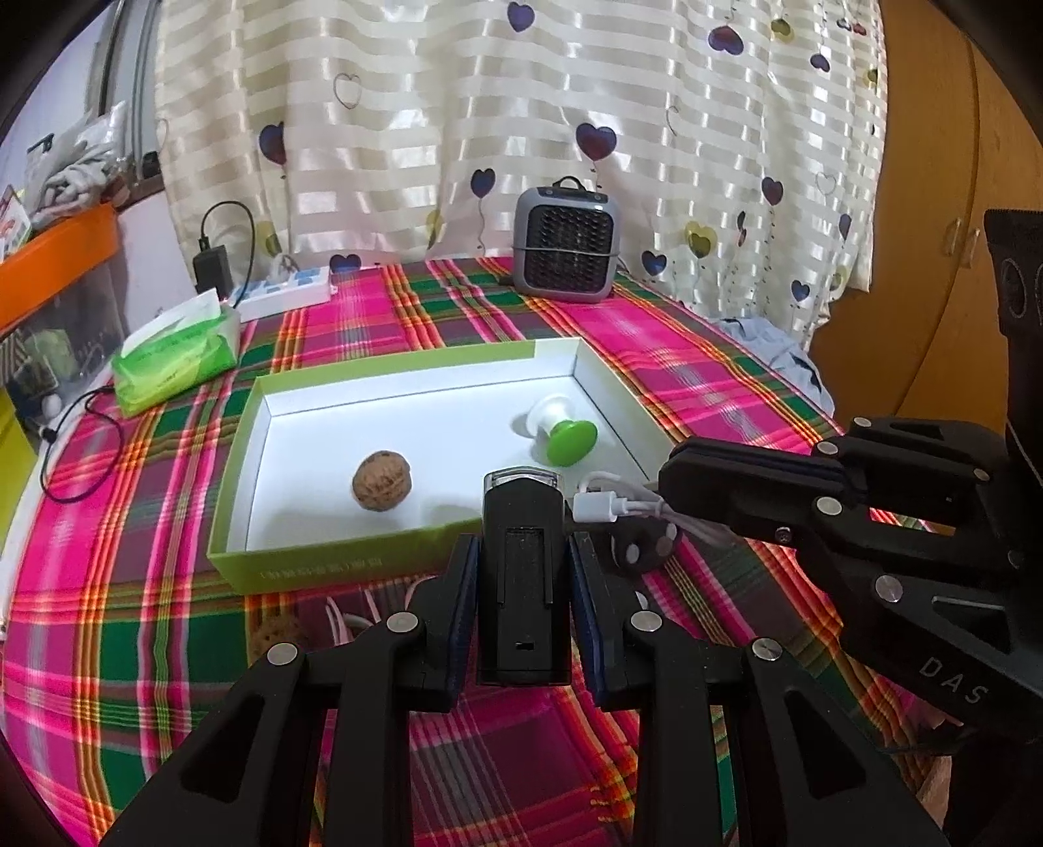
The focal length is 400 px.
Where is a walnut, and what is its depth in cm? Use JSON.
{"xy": [382, 483], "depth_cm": 19.0}
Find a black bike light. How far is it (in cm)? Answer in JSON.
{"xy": [523, 574], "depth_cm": 10.5}
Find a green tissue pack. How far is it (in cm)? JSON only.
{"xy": [190, 345], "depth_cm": 26.0}
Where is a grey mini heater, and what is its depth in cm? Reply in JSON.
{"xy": [566, 230], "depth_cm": 39.0}
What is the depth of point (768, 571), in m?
0.191
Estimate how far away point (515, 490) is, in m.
0.122
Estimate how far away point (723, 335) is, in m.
0.433
